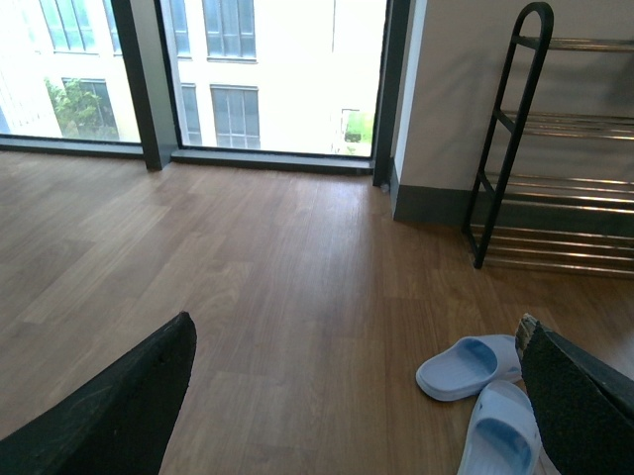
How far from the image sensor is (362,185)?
56.79 inches

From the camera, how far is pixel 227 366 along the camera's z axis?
0.727 metres

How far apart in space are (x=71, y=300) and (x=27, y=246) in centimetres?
33.1

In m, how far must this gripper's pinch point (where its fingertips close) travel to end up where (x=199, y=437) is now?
0.614

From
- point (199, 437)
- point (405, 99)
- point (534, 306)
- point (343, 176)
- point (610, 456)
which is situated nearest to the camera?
point (610, 456)

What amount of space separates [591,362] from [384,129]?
133.0 centimetres

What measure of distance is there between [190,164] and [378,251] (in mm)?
961

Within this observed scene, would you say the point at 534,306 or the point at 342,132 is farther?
the point at 342,132

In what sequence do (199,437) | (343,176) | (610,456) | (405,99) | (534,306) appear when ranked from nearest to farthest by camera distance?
1. (610,456)
2. (199,437)
3. (534,306)
4. (405,99)
5. (343,176)

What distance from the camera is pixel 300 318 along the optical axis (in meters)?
0.836

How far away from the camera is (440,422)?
0.645m

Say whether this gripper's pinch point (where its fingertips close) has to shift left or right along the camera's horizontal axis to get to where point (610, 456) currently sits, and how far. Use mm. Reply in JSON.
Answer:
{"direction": "right", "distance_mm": 44}

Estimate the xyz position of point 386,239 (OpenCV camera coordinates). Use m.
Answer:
(0.196, -0.009, 1.110)

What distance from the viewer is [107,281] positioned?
37.10 inches

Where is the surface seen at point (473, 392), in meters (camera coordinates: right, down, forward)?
(0.260, 0.248, 0.654)

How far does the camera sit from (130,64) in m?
1.429

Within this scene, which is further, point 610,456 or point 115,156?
point 115,156

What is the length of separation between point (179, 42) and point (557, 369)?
190.4cm

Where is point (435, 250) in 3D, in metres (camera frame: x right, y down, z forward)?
(0.319, 0.021, 1.062)

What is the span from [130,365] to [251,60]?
1779 mm

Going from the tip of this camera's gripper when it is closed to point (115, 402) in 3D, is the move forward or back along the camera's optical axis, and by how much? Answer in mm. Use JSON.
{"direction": "back", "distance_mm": 34}

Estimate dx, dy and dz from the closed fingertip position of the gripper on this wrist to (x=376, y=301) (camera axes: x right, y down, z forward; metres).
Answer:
(0.126, 0.109, 0.783)

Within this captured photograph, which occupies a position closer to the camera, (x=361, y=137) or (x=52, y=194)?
(x=52, y=194)

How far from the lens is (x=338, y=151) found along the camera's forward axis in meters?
1.800

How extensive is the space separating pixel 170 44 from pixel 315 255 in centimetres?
113.5

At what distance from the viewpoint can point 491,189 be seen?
97.7cm

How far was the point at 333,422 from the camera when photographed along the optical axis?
63.6 cm
